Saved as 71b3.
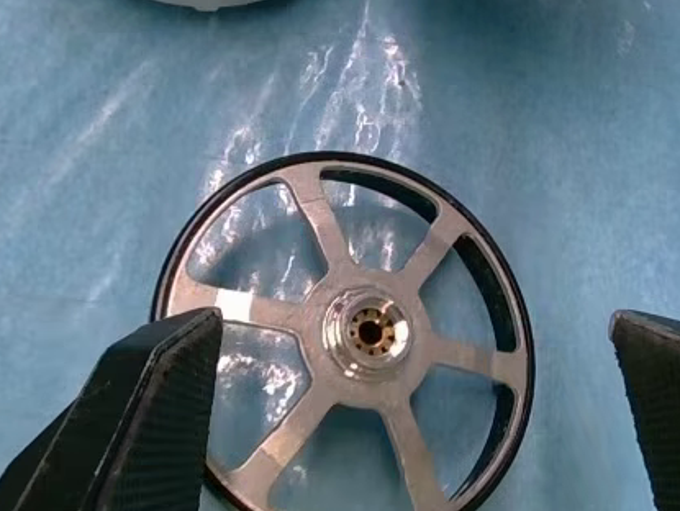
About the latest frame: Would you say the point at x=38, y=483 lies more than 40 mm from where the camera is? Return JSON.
{"result": true}
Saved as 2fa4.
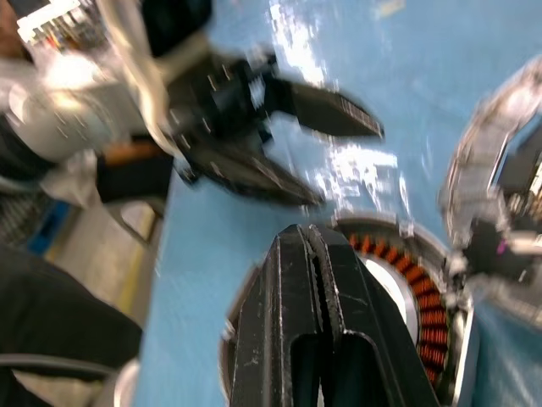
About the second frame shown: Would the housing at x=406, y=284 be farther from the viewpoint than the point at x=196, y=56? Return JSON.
{"result": false}
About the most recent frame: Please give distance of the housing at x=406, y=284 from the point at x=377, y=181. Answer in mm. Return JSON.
{"result_mm": 99}
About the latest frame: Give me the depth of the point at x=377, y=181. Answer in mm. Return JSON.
{"result_mm": 212}
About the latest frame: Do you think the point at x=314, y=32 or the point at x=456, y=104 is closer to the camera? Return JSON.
{"result": "point at x=456, y=104"}
